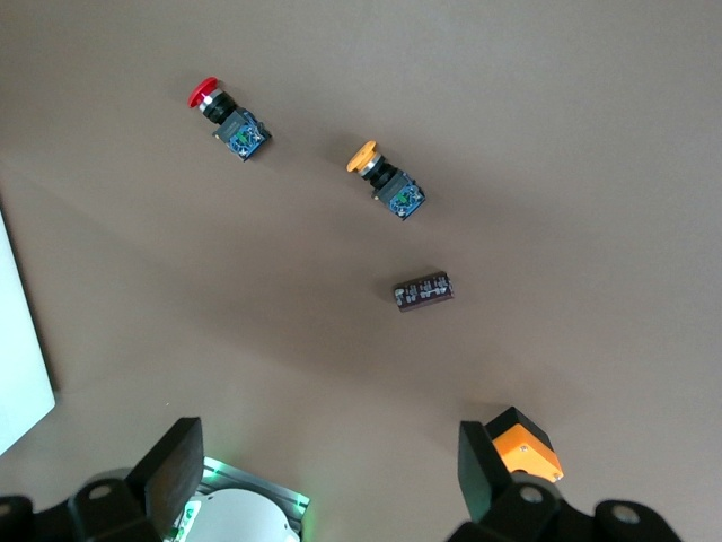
Q1. What does the arm have to do, in the gripper's frame, to bring its fingertips to the red cap? Answer in m. Positive means right and down and forward.
A1. [-0.134, -0.208, 0.278]

